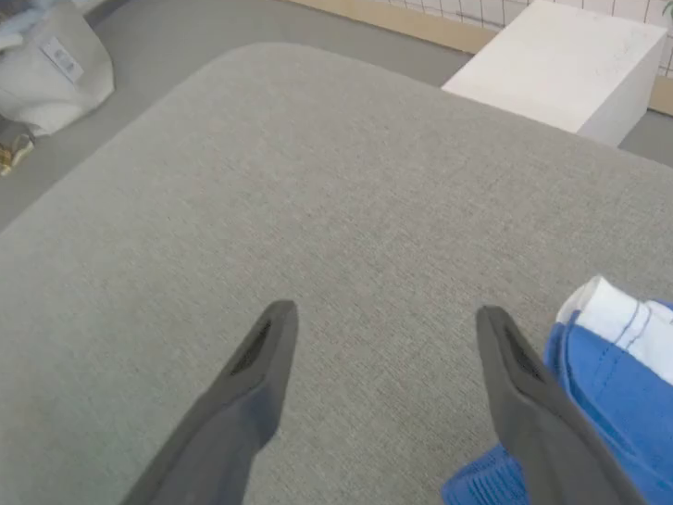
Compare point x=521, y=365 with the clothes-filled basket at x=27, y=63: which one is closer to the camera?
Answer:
Point x=521, y=365 is nearer the lens.
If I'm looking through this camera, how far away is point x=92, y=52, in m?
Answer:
Its depth is about 1.336 meters.
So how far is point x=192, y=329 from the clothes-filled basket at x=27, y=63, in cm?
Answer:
126.1 centimeters
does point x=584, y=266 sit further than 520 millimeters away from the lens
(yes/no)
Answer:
No
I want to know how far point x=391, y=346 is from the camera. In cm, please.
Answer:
Somewhere near 24.5 centimeters.
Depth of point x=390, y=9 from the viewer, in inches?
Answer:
Roughly 40.8 inches from the viewpoint.
